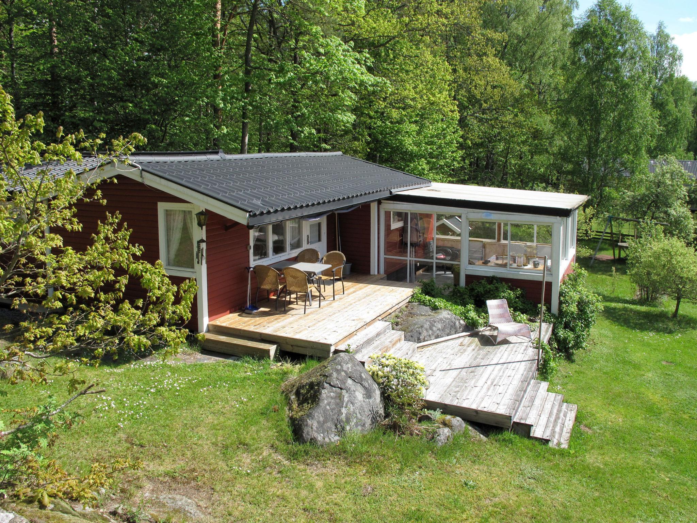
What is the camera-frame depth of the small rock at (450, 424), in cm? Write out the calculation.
Edges: (442, 416), (464, 431)
True size across the line of sight: about 35.2 cm
Size in the image = sqrt((464 - 442)^2 + (431 - 416)^2) = 27 px
Focal length: about 550 px
Depth = focal length * true size / size in the image = 550 * 35.2 / 27 = 717.0 cm
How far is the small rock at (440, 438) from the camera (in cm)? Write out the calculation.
Edges: (432, 437), (452, 437)
True size across the line of sight: about 25.3 cm
Size in the image = 452 - 432 = 20 px
Depth = focal length * true size / size in the image = 550 * 25.3 / 20 = 695.8 cm
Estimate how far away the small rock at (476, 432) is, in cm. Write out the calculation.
Edges: (466, 423), (486, 441)
True size across the line of sight: about 35.2 cm
Size in the image = sqrt((486 - 466)^2 + (441 - 423)^2) = 27 px
Depth = focal length * true size / size in the image = 550 * 35.2 / 27 = 717.0 cm
